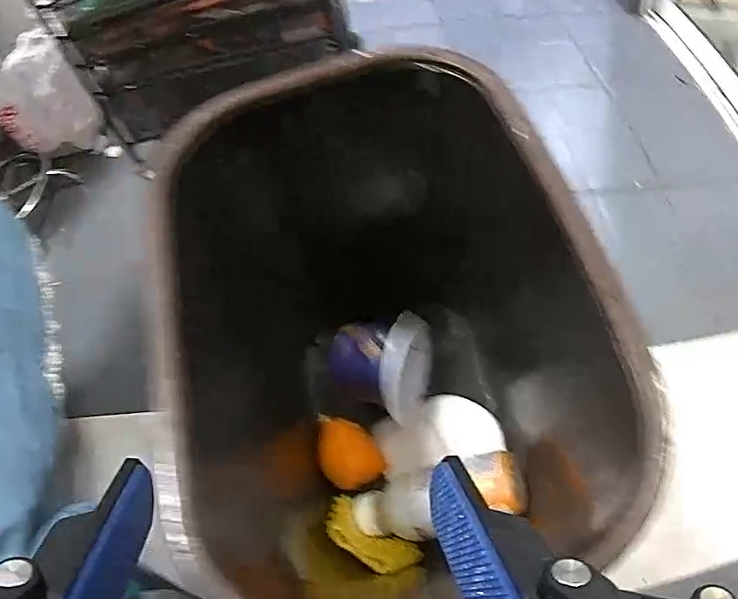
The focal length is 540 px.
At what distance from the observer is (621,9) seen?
1180 millimetres

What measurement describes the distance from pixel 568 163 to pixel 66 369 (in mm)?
1006

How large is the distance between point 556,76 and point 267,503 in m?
1.087

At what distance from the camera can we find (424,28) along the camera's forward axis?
1197 mm

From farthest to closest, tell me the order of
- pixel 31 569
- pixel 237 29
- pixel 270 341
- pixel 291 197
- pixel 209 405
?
pixel 237 29
pixel 270 341
pixel 291 197
pixel 209 405
pixel 31 569

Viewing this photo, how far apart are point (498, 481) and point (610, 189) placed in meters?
0.694

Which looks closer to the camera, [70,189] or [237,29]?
[237,29]

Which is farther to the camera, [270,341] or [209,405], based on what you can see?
[270,341]

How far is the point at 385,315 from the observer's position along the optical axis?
0.559m

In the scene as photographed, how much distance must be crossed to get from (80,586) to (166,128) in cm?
107.7

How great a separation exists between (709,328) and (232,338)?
30.10 inches

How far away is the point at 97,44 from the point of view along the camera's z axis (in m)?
0.794

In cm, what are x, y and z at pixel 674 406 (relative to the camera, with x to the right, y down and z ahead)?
(46.2, 14.8, 69.5)

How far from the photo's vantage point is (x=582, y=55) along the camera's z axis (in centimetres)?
108.6

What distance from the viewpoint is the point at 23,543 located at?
8.79 inches

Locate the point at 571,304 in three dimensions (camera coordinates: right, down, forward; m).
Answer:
(0.100, 0.001, 0.252)

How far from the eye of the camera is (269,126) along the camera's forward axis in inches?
12.70

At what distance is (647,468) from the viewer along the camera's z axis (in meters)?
0.181

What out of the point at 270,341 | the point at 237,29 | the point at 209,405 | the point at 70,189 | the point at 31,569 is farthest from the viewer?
the point at 70,189

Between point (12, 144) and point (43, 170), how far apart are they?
22.4 centimetres

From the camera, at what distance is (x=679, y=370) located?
72.0 cm

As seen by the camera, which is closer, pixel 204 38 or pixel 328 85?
pixel 328 85

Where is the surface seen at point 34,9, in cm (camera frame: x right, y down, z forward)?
(-55.2, -52.2, 69.3)
